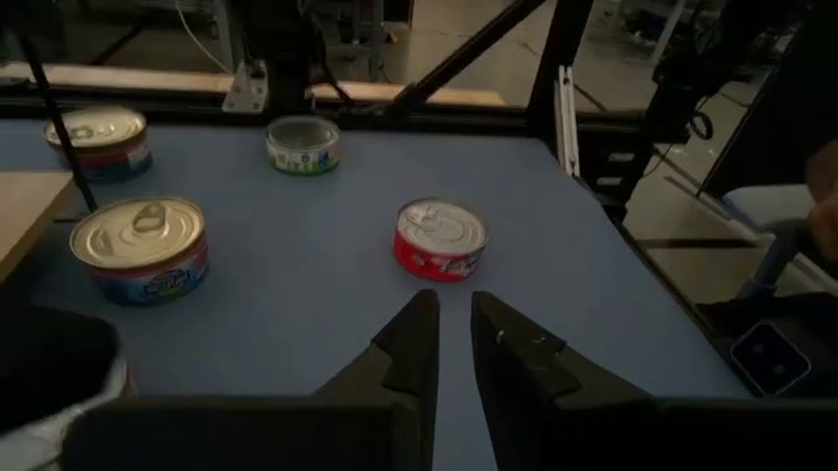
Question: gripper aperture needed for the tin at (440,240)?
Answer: About 76 millimeters

